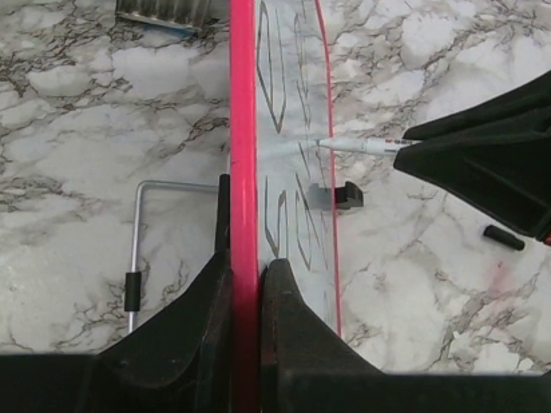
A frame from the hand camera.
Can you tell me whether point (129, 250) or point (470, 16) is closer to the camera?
The closer one is point (129, 250).
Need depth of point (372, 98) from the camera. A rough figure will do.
18 inches from the camera.
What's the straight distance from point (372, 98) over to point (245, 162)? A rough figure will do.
About 13 inches.
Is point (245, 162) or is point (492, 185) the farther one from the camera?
It's point (492, 185).
